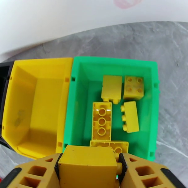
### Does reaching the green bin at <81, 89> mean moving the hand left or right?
Going by the photo, left.

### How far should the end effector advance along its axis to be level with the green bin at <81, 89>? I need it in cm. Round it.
12 centimetres along the approach axis.

